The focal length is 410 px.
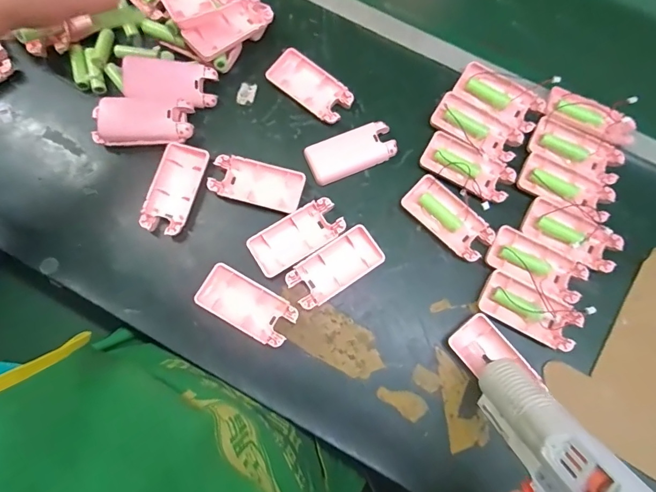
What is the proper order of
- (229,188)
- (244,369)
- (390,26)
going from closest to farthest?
(244,369) < (229,188) < (390,26)

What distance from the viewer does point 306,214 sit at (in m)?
0.42

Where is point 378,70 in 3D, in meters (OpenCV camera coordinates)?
(0.058, -0.202, 0.475)

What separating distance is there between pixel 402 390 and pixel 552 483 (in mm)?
143

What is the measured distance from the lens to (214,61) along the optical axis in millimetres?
438

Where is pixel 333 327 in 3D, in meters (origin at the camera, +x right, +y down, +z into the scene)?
(0.005, 0.080, 0.404)

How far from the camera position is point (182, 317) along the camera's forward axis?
40.0cm

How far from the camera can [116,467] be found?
0.22 meters

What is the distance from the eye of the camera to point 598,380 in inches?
15.68

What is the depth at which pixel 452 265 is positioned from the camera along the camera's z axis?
42.0cm

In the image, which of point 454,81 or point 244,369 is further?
point 454,81

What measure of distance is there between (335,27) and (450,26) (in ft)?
0.53

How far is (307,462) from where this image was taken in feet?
1.36

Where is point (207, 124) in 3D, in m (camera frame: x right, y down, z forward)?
(-0.133, -0.135, 0.455)

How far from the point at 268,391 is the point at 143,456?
0.525 ft

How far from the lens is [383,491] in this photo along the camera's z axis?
101.3cm

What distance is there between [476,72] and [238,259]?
1.071 ft

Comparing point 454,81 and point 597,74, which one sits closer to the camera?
point 454,81

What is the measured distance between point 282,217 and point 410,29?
0.27m

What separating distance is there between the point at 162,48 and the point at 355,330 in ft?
1.23

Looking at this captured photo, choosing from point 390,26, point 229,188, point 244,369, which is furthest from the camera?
point 390,26

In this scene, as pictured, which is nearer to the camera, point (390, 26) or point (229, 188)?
point (229, 188)

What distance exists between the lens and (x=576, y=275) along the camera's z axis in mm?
410
